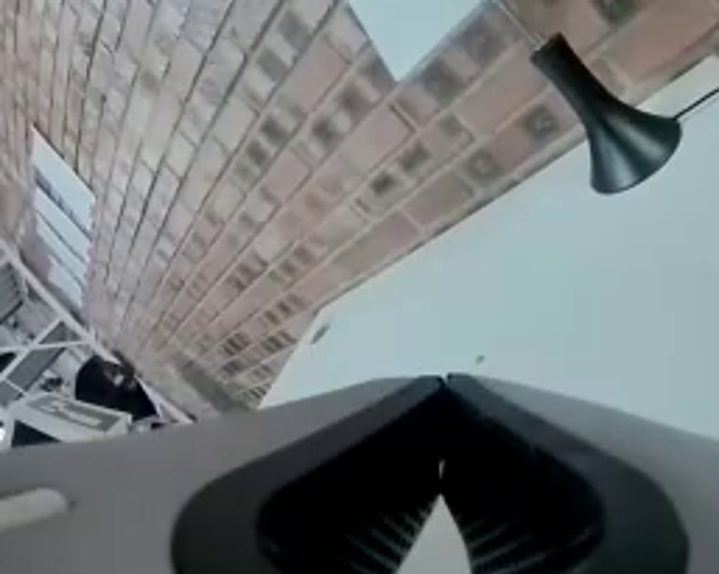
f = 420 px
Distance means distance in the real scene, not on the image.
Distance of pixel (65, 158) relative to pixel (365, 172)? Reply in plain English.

My estimate is 96.1 cm.

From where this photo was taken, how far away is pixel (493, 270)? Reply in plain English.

41.4 cm from the camera.

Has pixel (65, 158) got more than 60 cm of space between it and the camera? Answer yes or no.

Yes

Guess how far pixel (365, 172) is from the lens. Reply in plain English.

60.4 cm or so.

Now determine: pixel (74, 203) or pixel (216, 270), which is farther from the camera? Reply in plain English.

Pixel (74, 203) is further.

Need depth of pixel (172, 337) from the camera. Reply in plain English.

The camera is 155.4 cm from pixel (172, 337).

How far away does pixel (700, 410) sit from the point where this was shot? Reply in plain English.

Roughly 15.7 cm.

